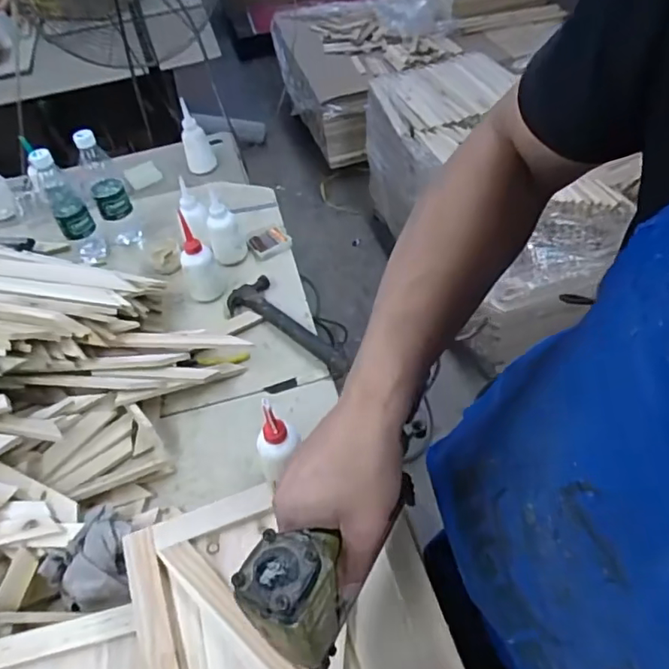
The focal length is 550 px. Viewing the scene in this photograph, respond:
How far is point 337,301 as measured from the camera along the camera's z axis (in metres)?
1.832

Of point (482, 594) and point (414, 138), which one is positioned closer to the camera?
point (482, 594)

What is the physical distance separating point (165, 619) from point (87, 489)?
0.300 m

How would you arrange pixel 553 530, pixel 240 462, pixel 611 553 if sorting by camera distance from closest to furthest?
pixel 611 553 → pixel 553 530 → pixel 240 462

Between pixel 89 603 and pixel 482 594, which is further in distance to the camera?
pixel 89 603

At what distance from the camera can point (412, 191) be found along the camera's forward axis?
66.55 inches

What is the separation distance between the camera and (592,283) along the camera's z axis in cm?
137.0

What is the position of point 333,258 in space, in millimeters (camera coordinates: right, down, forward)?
(-4, -278, 2033)

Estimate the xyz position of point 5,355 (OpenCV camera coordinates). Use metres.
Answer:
(-0.453, 0.030, 0.762)

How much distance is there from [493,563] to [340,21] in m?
2.545

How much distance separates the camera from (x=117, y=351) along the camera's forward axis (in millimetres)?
841

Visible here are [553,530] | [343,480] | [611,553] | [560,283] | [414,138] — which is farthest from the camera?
[414,138]

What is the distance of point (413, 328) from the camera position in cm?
37.4

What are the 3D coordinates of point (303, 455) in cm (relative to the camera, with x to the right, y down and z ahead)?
(-2.1, 8.1, 36.9)

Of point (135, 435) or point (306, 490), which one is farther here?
point (135, 435)

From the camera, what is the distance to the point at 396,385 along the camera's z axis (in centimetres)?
36.3

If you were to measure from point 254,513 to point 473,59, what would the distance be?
5.966 ft

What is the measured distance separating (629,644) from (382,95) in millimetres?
1661

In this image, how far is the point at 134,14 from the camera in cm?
158.4

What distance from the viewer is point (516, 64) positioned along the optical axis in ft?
6.501

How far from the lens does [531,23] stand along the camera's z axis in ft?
7.273

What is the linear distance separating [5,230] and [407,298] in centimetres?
112.9

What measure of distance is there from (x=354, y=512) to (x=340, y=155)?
2049mm
